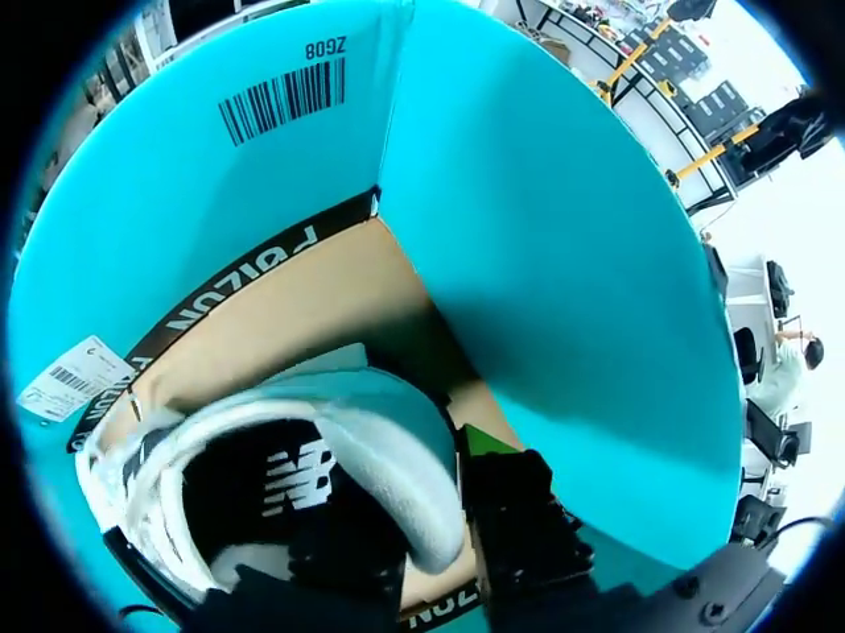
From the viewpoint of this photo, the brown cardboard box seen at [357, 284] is 166 mm away.
